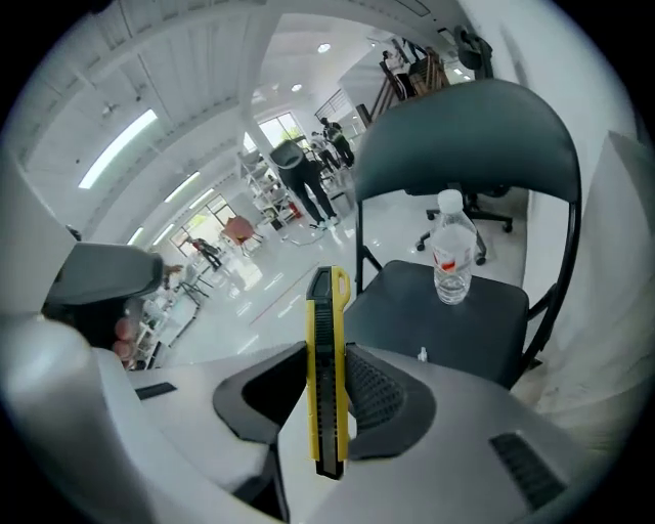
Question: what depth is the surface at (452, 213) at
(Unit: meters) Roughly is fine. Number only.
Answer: 0.16

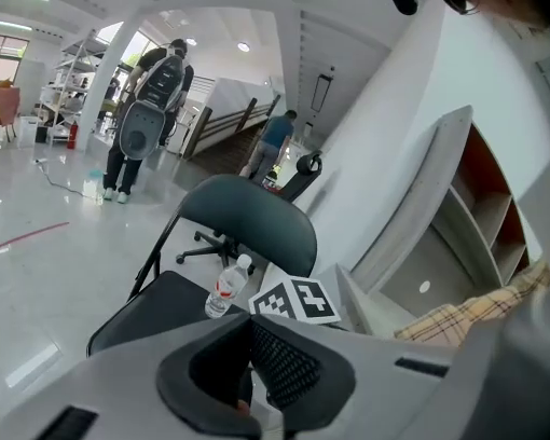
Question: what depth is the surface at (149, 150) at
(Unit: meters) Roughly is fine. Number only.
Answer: 1.04

